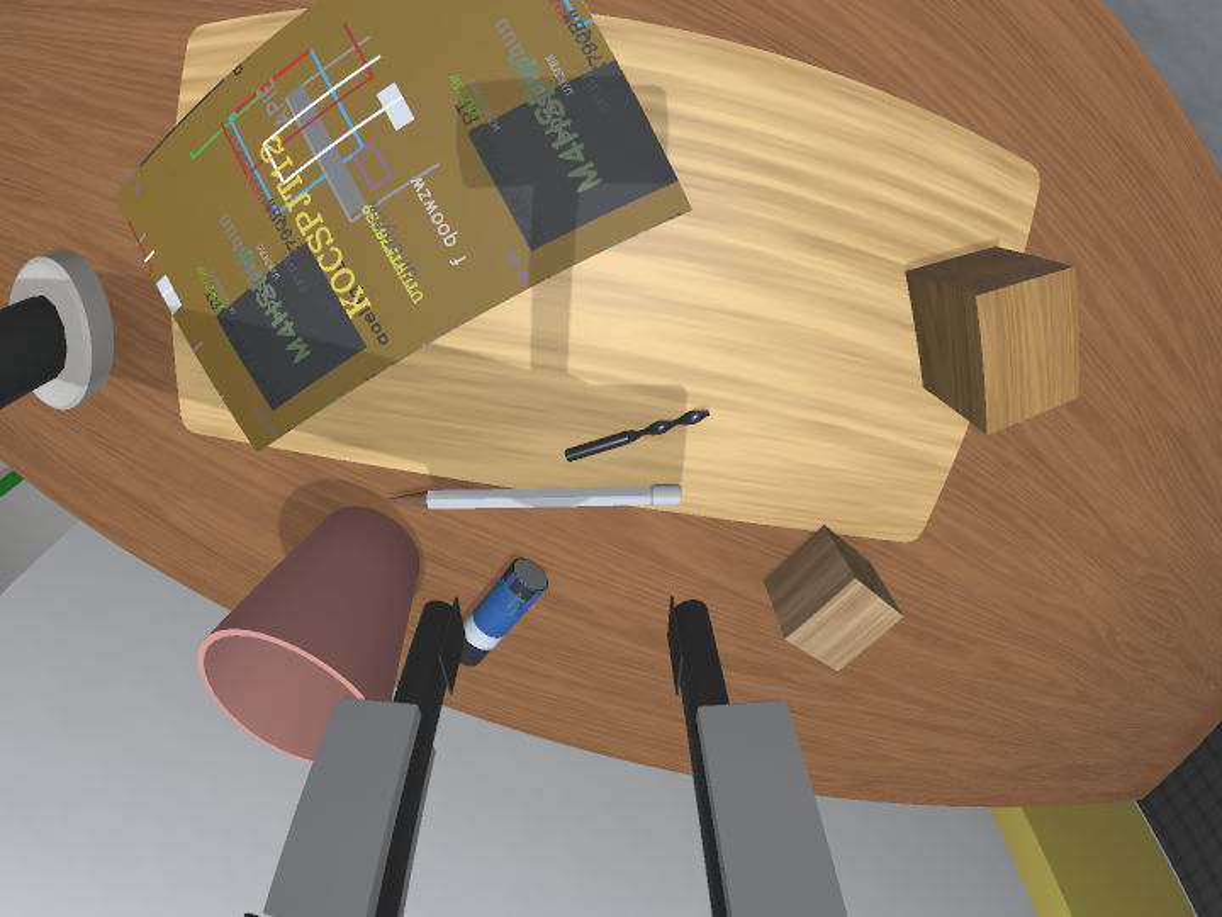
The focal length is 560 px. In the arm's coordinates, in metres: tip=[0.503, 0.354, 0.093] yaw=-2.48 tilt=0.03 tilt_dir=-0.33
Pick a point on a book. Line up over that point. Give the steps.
Book: at (387, 189)
Where the gripper would land: (578, 455)
Gap right in the picture ≈ -0.064 m
Gap up in the picture ≈ 0.115 m
Picture right, in the arm's axes = (cos(yaw), sin(yaw)) = (cos(-2.48), sin(-2.48)) = (-0.789, -0.614)
Picture up, in the arm's axes = (-sin(yaw), cos(yaw)) = (0.614, -0.789)
Move = gap right · picture right + gap up · picture up = -0.064 · (-0.789, -0.614) + 0.115 · (0.614, -0.789) = (0.121, -0.051) m
Goal = tip + move = (0.503, 0.354) + (0.121, -0.051) = (0.624, 0.303) m
Length of the move = √(0.121² + (-0.051)²) = 0.131 m
Lined up to begin with (within 0.02 m)? 0.131 ≥ 0.02, so no
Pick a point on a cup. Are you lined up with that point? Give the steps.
Cup: at (321, 618)
Where the gripper would land: (578, 455)
Gap right in the picture ≈ -0.093 m
Gap up in the picture ≈ -0.027 m
Picture right, in the arm's axes = (cos(yaw), sin(yaw)) = (cos(-2.48), sin(-2.48)) = (-0.789, -0.614)
Picture up, in the arm's axes = (-sin(yaw), cos(yaw)) = (0.614, -0.789)
Move = gap right · picture right + gap up · picture up = -0.093 · (-0.789, -0.614) + (-0.027) · (0.614, -0.789) = (0.057, 0.078) m
Goal = tip + move = (0.503, 0.354) + (0.057, 0.078) = (0.560, 0.432) m
Length of the move = √(0.057² + 0.078²) = 0.097 m
Lined up (within 0.02 m)? 0.097 ≥ 0.02, so no
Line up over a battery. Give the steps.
Battery: at (501, 608)
Where the gripper would land: (578, 455)
Gap right in the picture ≈ -0.040 m
Gap up in the picture ≈ -0.077 m
Picture right, in the arm's axes = (cos(yaw), sin(yaw)) = (cos(-2.48), sin(-2.48)) = (-0.789, -0.614)
Picture up, in the arm's axes = (-sin(yaw), cos(yaw)) = (0.614, -0.789)
Move = gap right · picture right + gap up · picture up = -0.040 · (-0.789, -0.614) + (-0.077) · (0.614, -0.789) = (-0.016, 0.085) m
Goal = tip + move = (0.503, 0.354) + (-0.016, 0.085) = (0.487, 0.439) m
Length of the move = √((-0.016)² + 0.085²) = 0.086 m
Lined up to begin with (within 0.02 m)? 0.086 ≥ 0.02, so no
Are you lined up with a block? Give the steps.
Block: at (997, 335)
Where the gripper would land: (578, 455)
Gap right in the picture ≈ 0.156 m
Gap up in the picture ≈ 0.071 m
Picture right, in the arm's axes = (cos(yaw), sin(yaw)) = (cos(-2.48), sin(-2.48)) = (-0.789, -0.614)
Picture up, in the arm's axes = (-sin(yaw), cos(yaw)) = (0.614, -0.789)
Move = gap right · picture right + gap up · picture up = 0.156 · (-0.789, -0.614) + 0.071 · (0.614, -0.789) = (-0.079, -0.152) m
Goal = tip + move = (0.503, 0.354) + (-0.079, -0.152) = (0.424, 0.202) m
Length of the move = √((-0.079)² + (-0.152)²) = 0.171 m
Lined up (within 0.02 m)? 0.171 ≥ 0.02, so no
